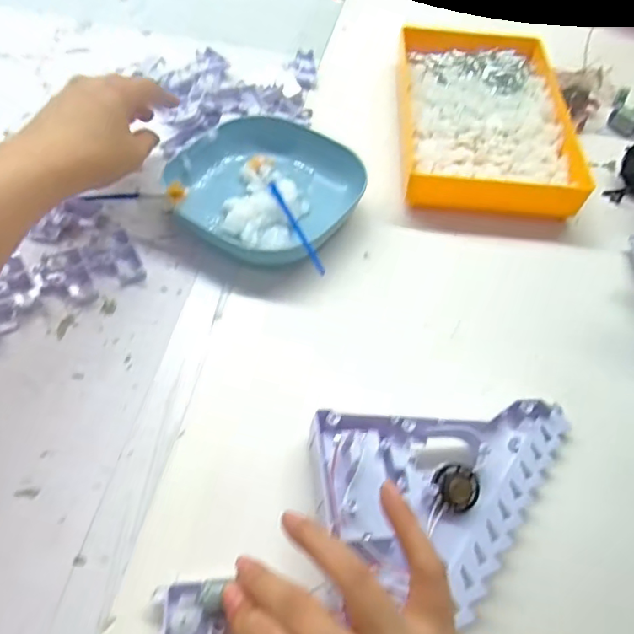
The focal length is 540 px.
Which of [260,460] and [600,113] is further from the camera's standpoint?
[600,113]

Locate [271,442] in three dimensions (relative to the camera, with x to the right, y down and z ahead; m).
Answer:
(-0.027, 0.074, 0.323)

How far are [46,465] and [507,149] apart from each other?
43.2 cm

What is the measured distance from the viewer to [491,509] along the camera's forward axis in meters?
0.298

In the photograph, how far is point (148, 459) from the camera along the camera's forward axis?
31.4 cm

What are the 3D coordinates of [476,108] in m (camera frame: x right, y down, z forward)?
(0.148, -0.193, 0.502)

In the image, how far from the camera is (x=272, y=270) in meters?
0.404

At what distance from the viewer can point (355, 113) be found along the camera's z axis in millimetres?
533

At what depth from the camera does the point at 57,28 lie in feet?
1.930

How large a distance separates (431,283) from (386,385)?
0.325ft

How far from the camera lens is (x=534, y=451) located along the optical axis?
32.3cm

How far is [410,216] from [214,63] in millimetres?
267

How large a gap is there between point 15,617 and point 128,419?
111mm

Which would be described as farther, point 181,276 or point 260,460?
point 181,276

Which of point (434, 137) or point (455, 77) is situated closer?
point (434, 137)

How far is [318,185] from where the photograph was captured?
463mm

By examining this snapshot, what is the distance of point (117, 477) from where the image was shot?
1.007 feet

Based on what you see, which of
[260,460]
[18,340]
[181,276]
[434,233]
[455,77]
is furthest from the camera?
[455,77]

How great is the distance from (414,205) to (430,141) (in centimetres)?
7.2

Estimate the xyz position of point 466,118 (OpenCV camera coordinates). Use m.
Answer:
(0.137, -0.181, 0.496)

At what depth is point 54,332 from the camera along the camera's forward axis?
0.360 meters

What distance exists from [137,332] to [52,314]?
0.059 m

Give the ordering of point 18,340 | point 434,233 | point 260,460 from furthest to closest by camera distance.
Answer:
point 434,233
point 18,340
point 260,460
